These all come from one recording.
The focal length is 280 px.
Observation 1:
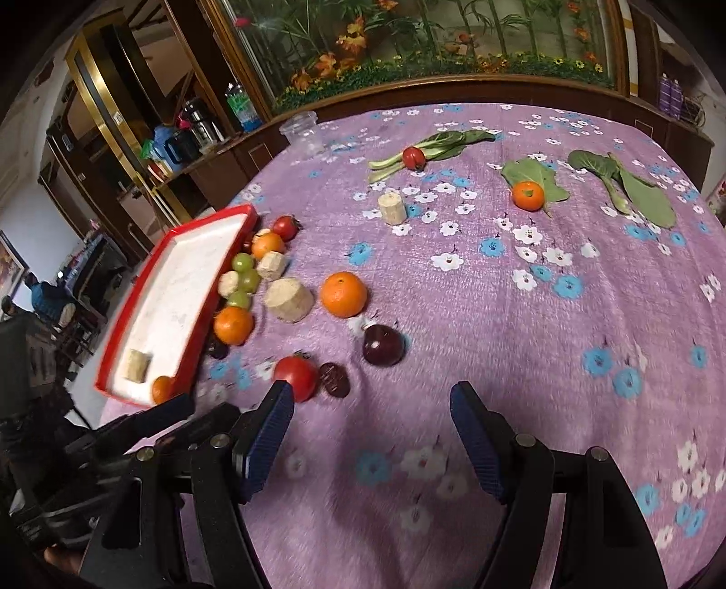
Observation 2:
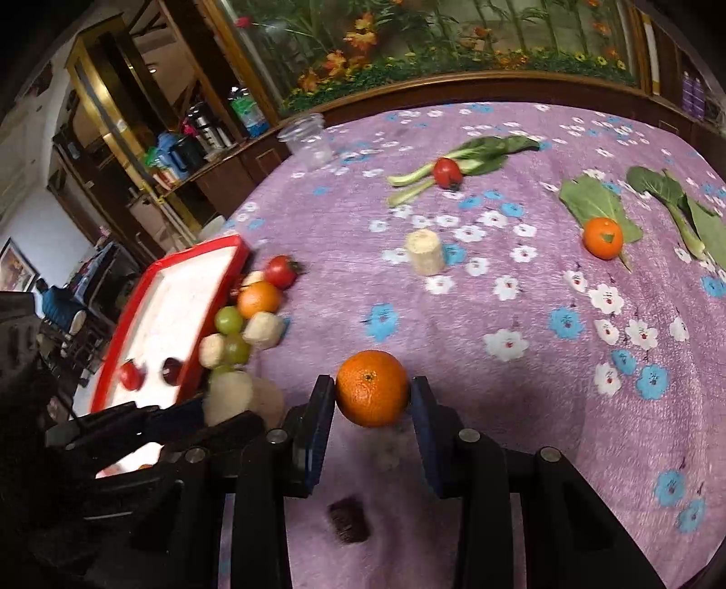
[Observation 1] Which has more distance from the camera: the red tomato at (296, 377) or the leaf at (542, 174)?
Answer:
the leaf
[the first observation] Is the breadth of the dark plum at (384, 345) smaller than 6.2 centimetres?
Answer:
yes
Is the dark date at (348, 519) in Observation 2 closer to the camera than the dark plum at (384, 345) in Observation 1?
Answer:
yes
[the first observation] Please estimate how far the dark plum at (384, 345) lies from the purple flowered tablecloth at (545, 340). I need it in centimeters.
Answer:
about 11.1 centimetres
